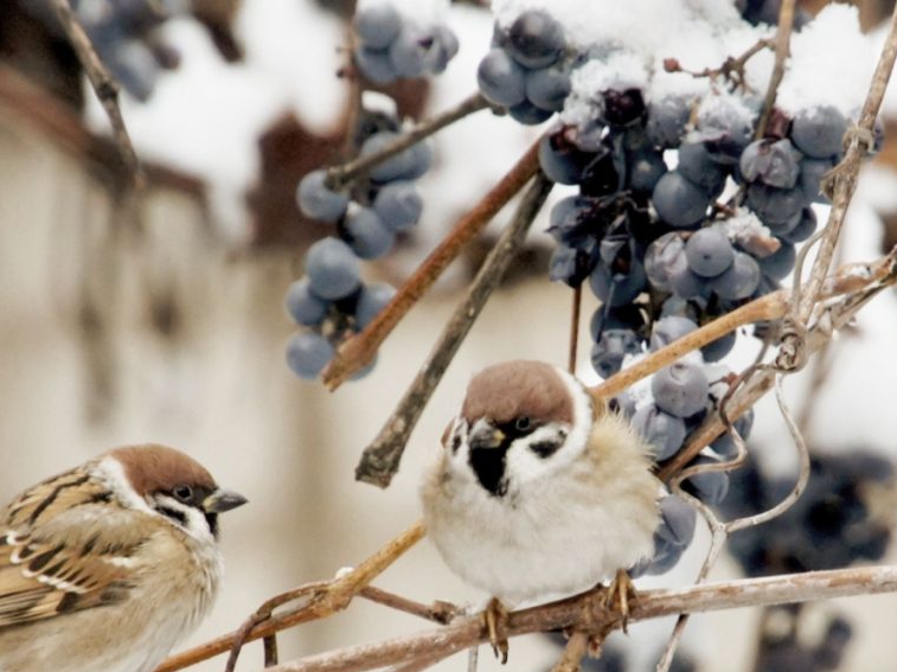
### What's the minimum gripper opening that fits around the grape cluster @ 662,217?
74 mm or so.

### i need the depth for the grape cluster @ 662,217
604 mm from the camera.

